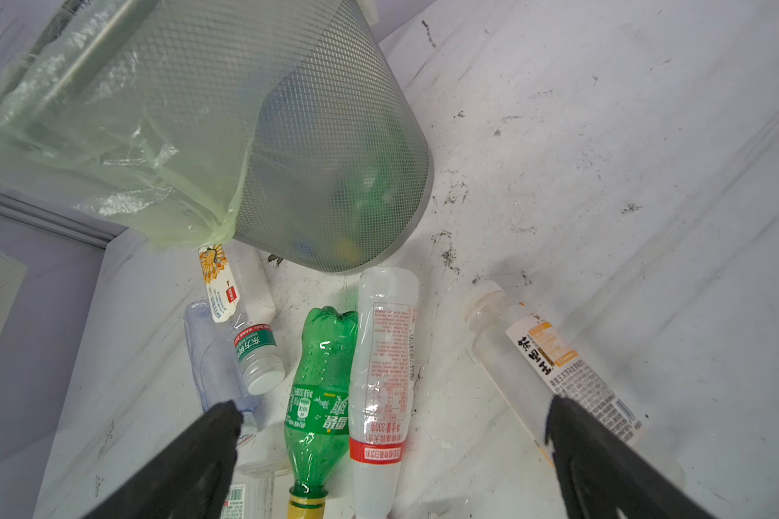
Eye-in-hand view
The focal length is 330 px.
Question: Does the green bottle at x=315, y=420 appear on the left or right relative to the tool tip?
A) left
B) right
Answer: A

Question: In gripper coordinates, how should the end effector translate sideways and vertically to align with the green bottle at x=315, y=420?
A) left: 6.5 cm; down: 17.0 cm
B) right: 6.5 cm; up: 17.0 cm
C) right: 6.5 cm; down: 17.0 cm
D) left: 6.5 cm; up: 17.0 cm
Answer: A

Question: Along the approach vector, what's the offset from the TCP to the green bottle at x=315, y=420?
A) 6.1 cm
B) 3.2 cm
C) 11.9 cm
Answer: C

